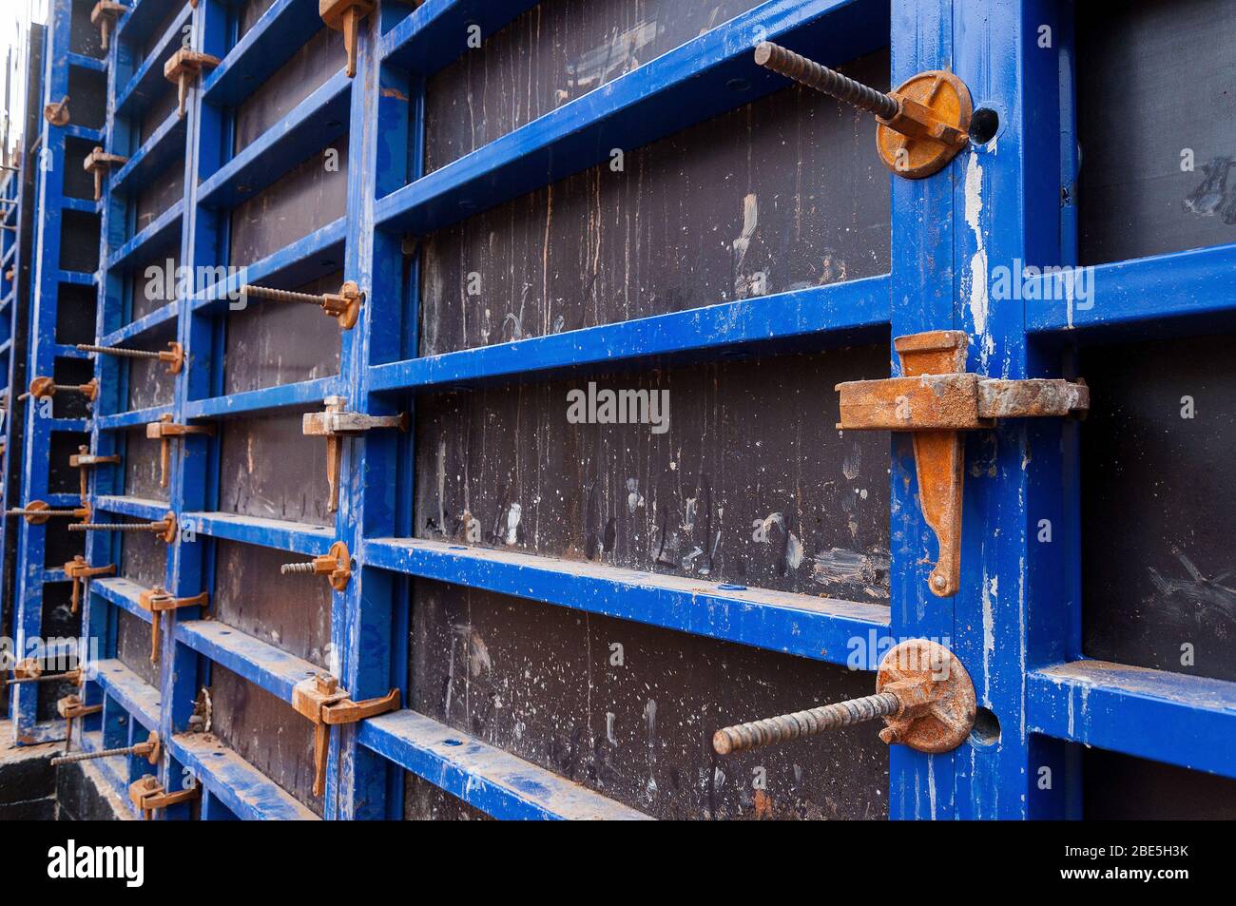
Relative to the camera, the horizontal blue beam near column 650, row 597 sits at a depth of 121.9 centimetres.
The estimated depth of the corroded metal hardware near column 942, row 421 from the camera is 86.4 centimetres.
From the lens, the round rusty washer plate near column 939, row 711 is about 91.6 centimetres away.
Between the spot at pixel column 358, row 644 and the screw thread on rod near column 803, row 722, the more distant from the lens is the spot at pixel column 358, row 644.
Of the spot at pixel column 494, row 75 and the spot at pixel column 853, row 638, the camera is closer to the spot at pixel column 853, row 638.
